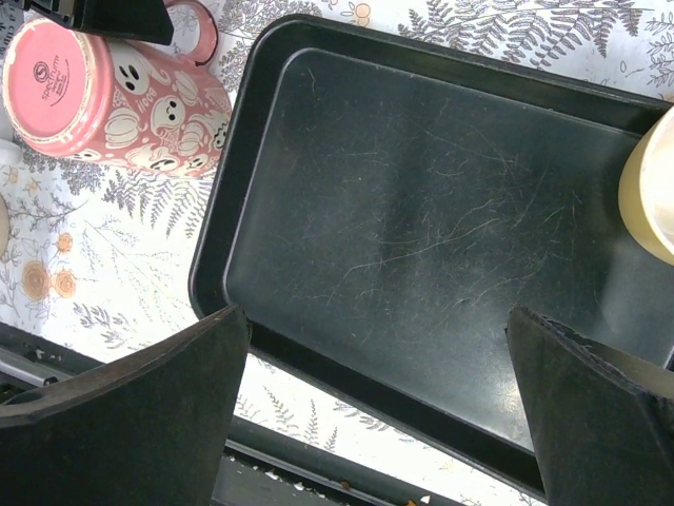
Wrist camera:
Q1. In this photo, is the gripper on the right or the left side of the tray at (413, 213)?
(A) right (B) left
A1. (B) left

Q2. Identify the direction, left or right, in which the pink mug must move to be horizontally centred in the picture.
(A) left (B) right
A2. (B) right

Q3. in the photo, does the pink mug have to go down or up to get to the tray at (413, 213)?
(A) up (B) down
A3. (B) down

